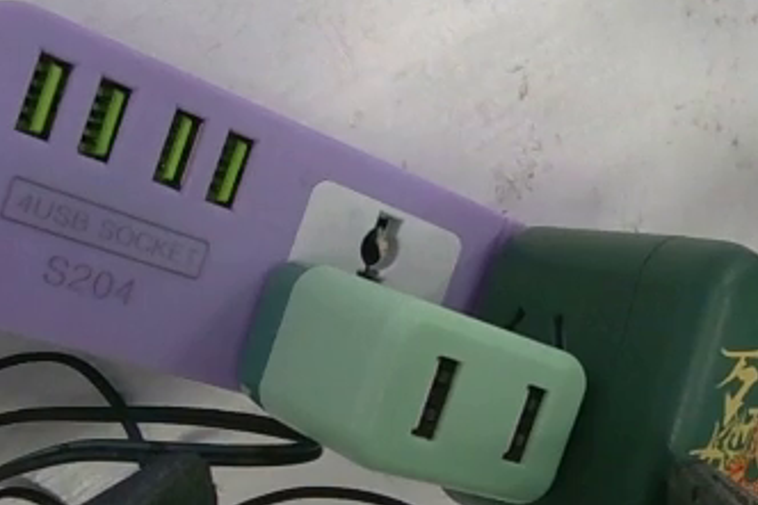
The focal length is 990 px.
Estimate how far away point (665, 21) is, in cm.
24.9
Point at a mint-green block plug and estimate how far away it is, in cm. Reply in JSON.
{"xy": [412, 385], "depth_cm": 14.3}
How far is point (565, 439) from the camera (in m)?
0.161
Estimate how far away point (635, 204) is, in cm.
25.8
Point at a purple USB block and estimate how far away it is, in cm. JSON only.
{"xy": [101, 252], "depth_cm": 15.9}
